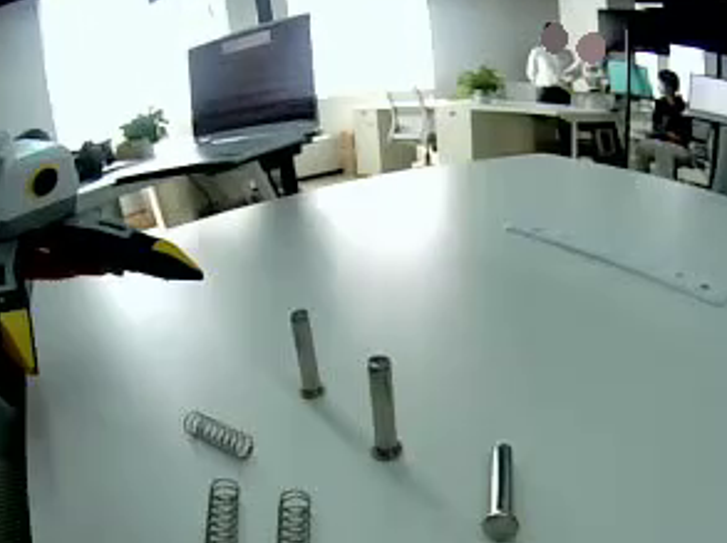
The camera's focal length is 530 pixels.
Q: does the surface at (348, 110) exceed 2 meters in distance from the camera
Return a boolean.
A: True
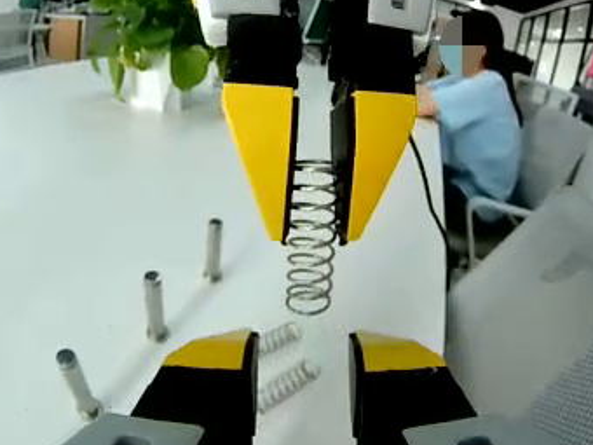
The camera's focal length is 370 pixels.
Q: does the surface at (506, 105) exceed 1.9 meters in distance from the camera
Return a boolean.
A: False
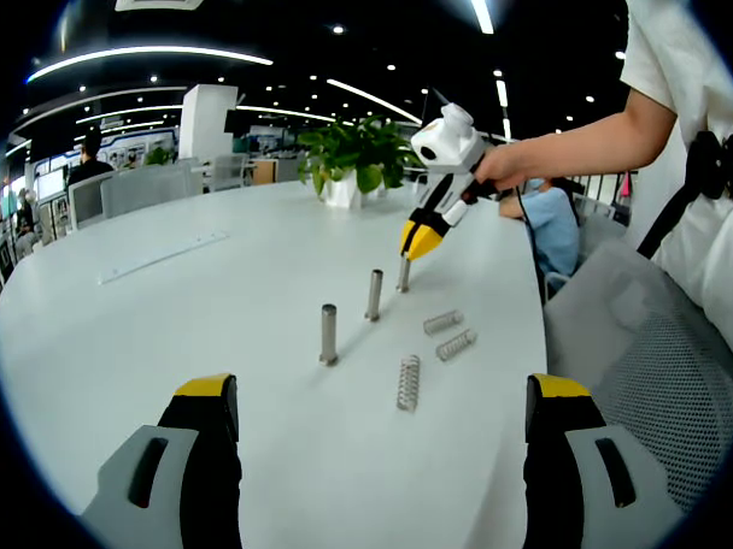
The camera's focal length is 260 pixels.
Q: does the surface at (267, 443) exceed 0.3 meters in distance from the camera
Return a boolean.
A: False
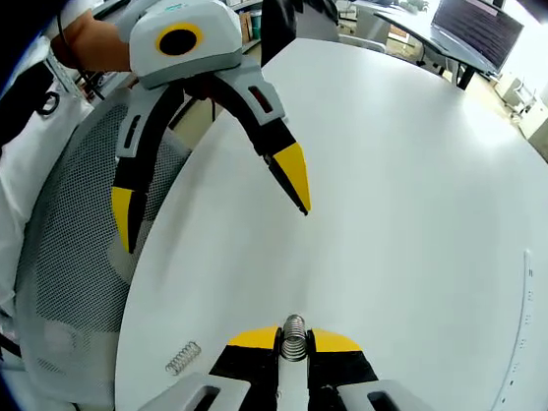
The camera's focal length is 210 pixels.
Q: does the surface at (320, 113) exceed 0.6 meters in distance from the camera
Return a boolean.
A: False
